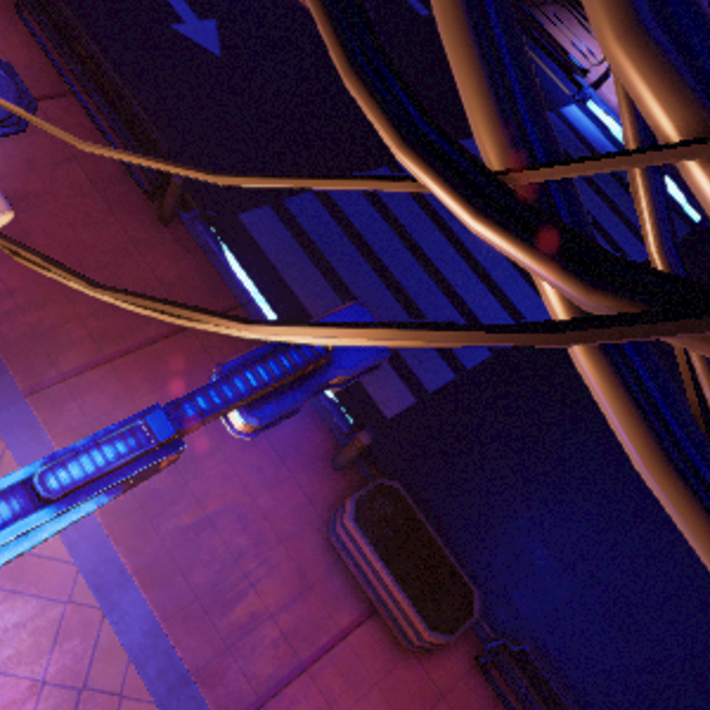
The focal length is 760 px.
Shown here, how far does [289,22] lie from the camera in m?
17.1

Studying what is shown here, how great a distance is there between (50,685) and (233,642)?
7.10ft

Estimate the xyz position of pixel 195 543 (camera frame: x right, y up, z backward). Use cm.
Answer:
(-213, -247, -1009)

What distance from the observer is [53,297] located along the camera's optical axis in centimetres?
1102

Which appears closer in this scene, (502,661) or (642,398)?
(642,398)

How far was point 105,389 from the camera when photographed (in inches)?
419

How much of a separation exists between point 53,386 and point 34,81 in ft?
19.7

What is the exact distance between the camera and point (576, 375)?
588 inches

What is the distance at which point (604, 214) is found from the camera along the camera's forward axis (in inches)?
715

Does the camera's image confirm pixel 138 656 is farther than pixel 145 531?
No

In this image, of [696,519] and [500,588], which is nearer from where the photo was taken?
[696,519]

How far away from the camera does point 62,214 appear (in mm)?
11798

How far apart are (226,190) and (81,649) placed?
808 centimetres

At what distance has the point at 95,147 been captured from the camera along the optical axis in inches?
118

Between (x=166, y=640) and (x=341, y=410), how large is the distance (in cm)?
431

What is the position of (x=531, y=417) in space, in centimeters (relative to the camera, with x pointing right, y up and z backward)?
(318, -111, -1390)

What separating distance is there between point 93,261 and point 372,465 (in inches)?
212

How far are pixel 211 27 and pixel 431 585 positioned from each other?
40.2 ft

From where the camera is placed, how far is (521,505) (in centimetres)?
1282

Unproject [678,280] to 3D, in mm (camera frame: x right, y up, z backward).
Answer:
(586, 139, -1389)

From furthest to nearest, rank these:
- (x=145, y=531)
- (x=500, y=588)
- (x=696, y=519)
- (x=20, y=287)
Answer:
1. (x=500, y=588)
2. (x=20, y=287)
3. (x=145, y=531)
4. (x=696, y=519)

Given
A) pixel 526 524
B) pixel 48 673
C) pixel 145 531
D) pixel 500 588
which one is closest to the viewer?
pixel 48 673

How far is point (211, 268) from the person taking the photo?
40.8 feet
